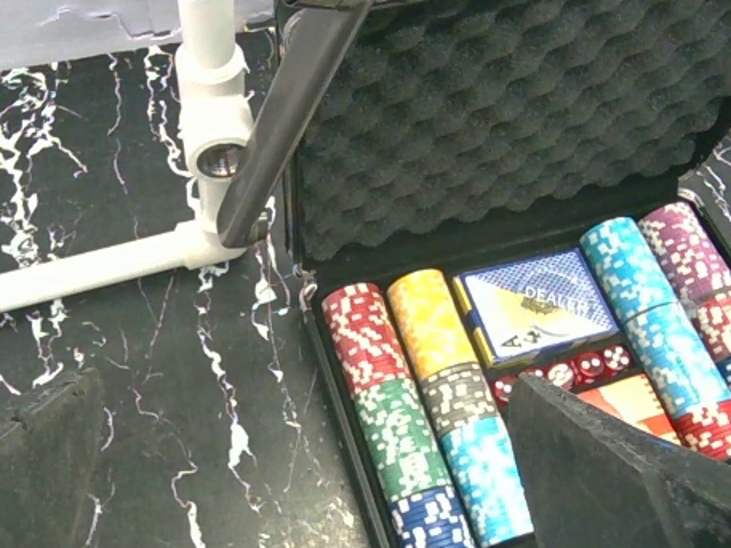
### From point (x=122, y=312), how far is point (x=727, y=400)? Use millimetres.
390

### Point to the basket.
Not in this picture.

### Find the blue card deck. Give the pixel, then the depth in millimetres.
(x=535, y=301), 462 mm

